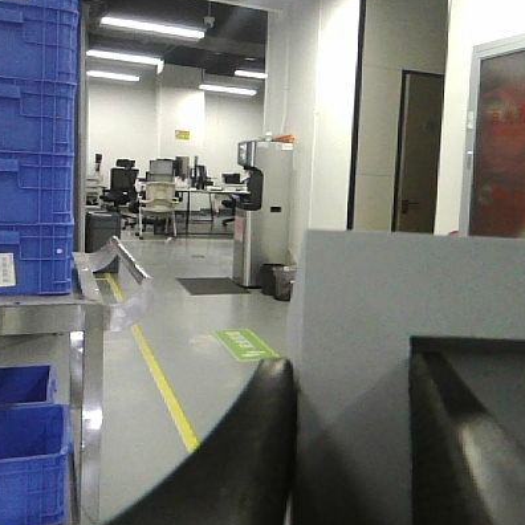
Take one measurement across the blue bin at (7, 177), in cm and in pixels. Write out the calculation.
Actual size ≈ 14.3 cm
Edges: (6, 221), (8, 151)
Apparent size = √((8 - 6)² + (221 - 151)²) = 70 px
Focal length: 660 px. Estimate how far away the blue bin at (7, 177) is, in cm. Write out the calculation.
Depth = focal length · actual size / apparent size = 660 · 14.3 / 70 = 134.8 cm
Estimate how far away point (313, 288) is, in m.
0.118
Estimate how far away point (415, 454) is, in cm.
10.8
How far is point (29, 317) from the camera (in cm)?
119.7
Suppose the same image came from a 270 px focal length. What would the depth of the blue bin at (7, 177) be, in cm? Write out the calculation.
Depth = focal length · actual size / apparent size = 270 · 14.3 / 70 = 55.2 cm
